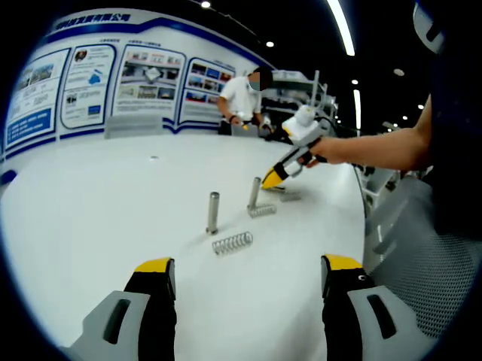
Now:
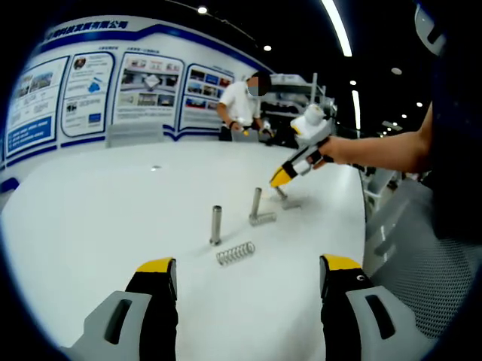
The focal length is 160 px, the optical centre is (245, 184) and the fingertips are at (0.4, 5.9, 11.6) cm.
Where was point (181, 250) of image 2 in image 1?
[176, 239]
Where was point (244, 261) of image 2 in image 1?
[242, 251]
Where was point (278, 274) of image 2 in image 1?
[276, 266]
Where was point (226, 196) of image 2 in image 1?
[224, 186]
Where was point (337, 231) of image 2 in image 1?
[336, 226]
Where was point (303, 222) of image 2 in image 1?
[303, 216]
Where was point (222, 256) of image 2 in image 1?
[218, 246]
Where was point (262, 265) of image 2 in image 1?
[260, 256]
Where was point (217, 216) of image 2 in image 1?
[214, 204]
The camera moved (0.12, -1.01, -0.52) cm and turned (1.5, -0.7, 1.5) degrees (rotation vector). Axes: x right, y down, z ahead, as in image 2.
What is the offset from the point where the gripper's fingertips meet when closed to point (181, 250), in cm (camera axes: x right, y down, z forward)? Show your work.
In image 1: (176, 239)
Lens distortion: too large to triangulate
Depth ≈ 18.6 cm
Right of the camera ≈ -8.5 cm
Down from the camera ≈ 8.7 cm
Offset = (right, down, depth) - fingertips = (-8.5, 8.7, 18.6) - (0.4, 5.9, 11.6) = (-8.9, 2.8, 7.0) cm
Is that point where the fingertips would close? no
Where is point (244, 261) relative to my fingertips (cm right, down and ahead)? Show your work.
In image 1: (242, 251)
Lens distortion: small
Corrected for the turn = (242, 251) rotated by (-1.5, 0.7, -1.5) degrees = (246, 256)
Parallax in y = 256 - 261 = -5 px, too small to triangulate
Depth ≈ 19.0 cm
Right of the camera ≈ -0.1 cm
Down from the camera ≈ 9.9 cm
Offset = (right, down, depth) - fingertips = (-0.1, 9.9, 19.0) - (0.4, 5.9, 11.6) = (-0.5, 4.0, 7.4) cm
Is that point where the fingertips would close? no
